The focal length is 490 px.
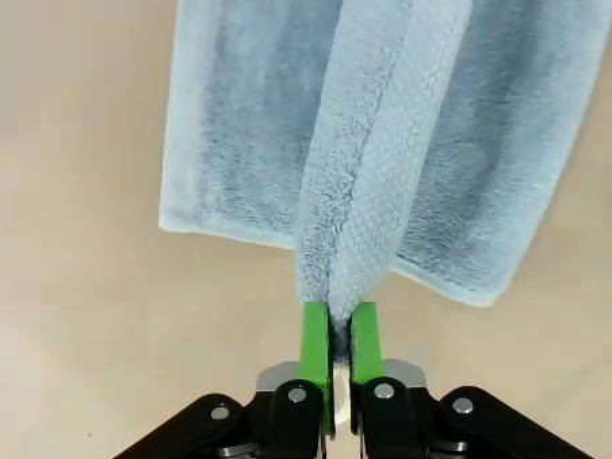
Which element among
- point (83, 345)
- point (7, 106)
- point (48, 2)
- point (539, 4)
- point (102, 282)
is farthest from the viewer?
point (83, 345)

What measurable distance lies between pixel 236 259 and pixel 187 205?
0.117 ft

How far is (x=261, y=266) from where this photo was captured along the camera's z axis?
0.784ft

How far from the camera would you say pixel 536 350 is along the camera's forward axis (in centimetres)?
25.3

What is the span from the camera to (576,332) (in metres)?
0.246

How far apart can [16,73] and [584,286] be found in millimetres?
311

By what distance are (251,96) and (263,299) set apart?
4.03 inches

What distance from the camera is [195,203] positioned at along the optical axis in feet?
0.743

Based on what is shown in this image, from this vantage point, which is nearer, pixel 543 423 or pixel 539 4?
pixel 539 4

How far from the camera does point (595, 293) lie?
23.4 cm

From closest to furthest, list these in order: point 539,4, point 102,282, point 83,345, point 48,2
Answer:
1. point 539,4
2. point 48,2
3. point 102,282
4. point 83,345

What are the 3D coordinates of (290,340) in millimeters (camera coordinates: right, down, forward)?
(-9, 60, 259)

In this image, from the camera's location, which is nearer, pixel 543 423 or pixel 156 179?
pixel 156 179

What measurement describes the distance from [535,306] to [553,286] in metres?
0.015

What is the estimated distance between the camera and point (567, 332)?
9.69 inches

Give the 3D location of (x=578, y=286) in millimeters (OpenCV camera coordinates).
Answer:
(144, 32, 233)

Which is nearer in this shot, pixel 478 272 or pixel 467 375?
pixel 478 272

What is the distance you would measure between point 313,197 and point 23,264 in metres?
0.204

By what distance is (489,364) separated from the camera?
0.259 meters

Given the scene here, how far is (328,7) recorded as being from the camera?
0.602 feet

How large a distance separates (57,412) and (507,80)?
0.351m

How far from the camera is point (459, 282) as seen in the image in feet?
0.743

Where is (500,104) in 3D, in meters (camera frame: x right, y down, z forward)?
(0.078, -0.050, 0.184)
